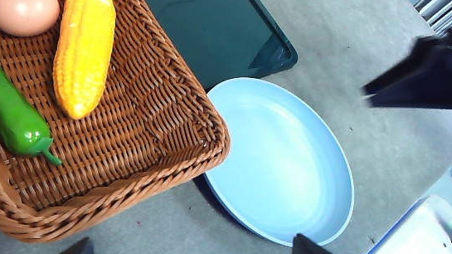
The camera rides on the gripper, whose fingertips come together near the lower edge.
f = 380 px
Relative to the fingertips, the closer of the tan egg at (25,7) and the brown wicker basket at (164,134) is the brown wicker basket.
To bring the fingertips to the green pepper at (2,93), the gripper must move 14.1 cm to the left, 1.7 cm up and 16.8 cm forward.
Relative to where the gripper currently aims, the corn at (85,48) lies 9.1 cm to the left and 4.5 cm up.
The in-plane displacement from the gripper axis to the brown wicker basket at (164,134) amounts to 2.9 cm to the left and 3.3 cm down.
